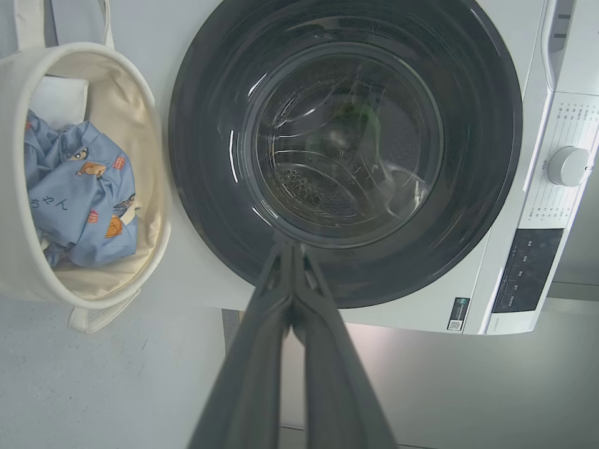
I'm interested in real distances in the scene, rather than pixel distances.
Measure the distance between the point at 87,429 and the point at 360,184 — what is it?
30.47 inches

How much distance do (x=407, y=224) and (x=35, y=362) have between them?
676mm

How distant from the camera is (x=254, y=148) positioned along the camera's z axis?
1.594 feet

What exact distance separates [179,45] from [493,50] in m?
0.415

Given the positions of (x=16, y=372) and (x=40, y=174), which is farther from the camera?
(x=16, y=372)

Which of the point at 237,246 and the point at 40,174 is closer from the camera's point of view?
the point at 40,174

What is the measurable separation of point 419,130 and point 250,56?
0.857 feet

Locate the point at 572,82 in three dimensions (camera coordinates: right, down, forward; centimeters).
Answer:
(38.7, -20.2, 41.4)

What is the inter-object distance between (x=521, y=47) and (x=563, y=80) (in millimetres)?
99

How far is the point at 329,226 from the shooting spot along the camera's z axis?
51.7cm

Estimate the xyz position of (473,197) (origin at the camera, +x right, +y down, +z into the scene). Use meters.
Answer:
(0.245, -0.038, 0.431)

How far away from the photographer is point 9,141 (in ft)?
0.779

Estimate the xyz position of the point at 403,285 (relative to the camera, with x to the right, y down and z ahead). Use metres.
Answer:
(0.161, 0.096, 0.479)

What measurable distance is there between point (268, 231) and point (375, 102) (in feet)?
0.849

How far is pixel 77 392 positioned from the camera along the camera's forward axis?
2.074 feet

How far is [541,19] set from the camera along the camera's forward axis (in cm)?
37.1

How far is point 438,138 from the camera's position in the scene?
0.433 m

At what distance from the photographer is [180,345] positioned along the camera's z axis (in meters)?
1.083

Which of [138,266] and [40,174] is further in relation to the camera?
[138,266]

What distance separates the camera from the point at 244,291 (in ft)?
1.878

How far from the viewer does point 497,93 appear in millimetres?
377
